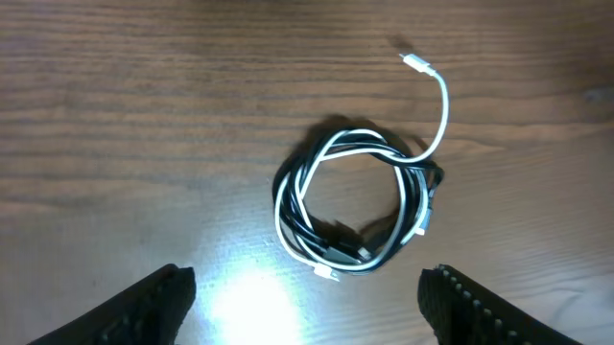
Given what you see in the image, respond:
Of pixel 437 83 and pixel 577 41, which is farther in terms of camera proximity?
pixel 577 41

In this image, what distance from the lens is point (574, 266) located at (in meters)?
0.35

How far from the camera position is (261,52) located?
0.23 meters

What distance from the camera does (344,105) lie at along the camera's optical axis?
25.4cm

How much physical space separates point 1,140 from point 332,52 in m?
0.24

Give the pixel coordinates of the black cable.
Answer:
(433,176)

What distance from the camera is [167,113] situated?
0.734 feet

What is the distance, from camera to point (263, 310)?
0.872ft

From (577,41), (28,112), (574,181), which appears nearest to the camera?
(28,112)

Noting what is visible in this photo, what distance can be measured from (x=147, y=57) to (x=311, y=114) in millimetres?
124

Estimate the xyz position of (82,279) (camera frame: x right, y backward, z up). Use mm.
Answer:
(-167, -228, -79)

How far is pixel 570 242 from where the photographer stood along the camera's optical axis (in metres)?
0.34

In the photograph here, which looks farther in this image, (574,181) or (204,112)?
(574,181)

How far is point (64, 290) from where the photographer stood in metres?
0.23

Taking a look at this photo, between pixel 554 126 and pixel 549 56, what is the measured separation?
0.07 meters

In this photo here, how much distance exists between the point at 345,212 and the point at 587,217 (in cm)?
28.3

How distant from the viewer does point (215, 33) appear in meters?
0.22

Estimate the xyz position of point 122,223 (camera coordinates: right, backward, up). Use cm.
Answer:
(-13.8, -22.8, -3.7)
